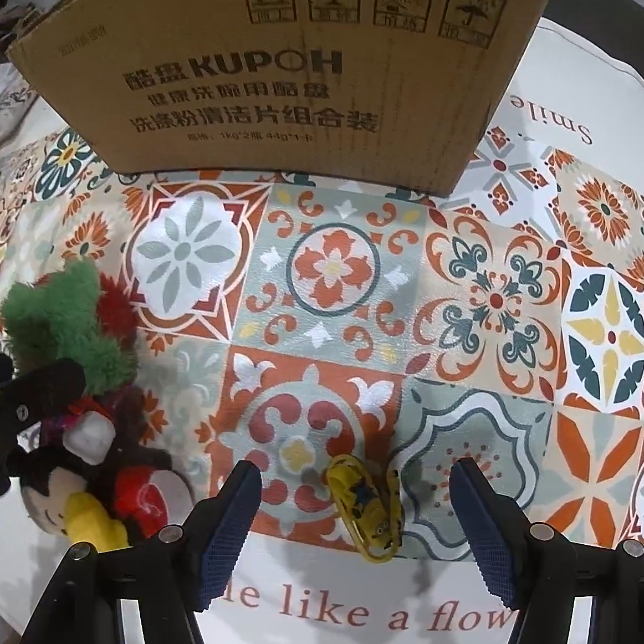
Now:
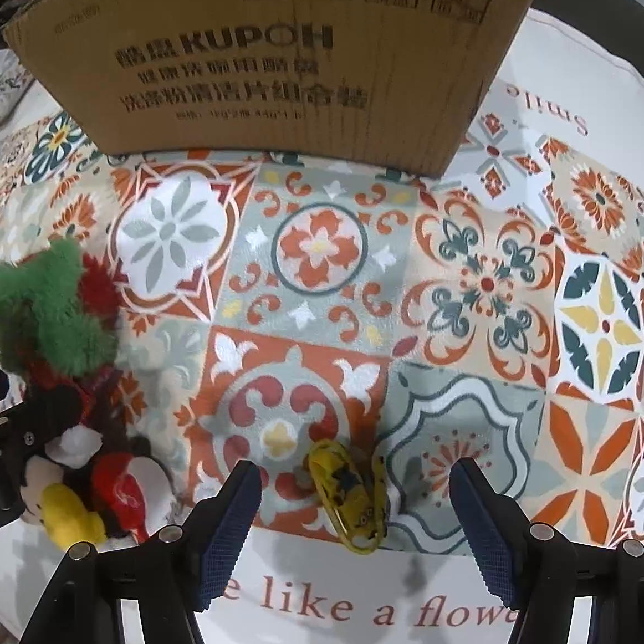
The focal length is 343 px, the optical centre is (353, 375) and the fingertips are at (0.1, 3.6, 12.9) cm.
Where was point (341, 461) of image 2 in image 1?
[358, 476]
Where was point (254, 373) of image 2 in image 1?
[272, 392]
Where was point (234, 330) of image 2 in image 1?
[252, 350]
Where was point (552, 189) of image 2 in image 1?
[558, 202]
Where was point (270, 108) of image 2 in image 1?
[281, 131]
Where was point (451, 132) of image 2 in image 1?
[460, 151]
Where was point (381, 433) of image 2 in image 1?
[395, 447]
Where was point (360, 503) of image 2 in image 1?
[377, 515]
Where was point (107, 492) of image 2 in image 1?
[130, 501]
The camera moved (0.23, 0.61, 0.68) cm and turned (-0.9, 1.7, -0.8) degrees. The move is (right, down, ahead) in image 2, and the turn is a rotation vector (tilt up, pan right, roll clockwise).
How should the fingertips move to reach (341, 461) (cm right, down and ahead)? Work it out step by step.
In image 1: (358, 476)
Lens distortion: small
Corrected for the turn = (358, 476) rotated by (0.9, -1.7, 0.8) degrees = (346, 470)
Disparity in y = 470 - 461 = 9 px, too small to triangulate
Estimated depth ~ 14.4 cm
Right of the camera = (x - centre x) * depth / focal length = (341 - 353) * 14.4 / 343 = -0.5 cm
Down from the camera = (y - centre y) * depth / focal length = (461 - 375) * 14.4 / 343 = 3.6 cm
Offset = (right, down, depth) - fingertips = (-0.5, 3.6, 14.4) - (0.1, 3.6, 12.9) = (-0.6, 0.0, 1.5) cm
Would the fingertips close on that exact spot? maybe
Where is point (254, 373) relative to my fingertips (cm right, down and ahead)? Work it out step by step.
In image 1: (272, 392)
Lens distortion: too large to triangulate
Estimated depth ~ 16.6 cm
Right of the camera ~ -5.0 cm
Down from the camera ~ -0.1 cm
Offset = (right, down, depth) - fingertips = (-5.0, -0.1, 16.6) - (0.1, 3.6, 12.9) = (-5.1, -3.7, 3.7) cm
Would the fingertips close on that exact spot? no
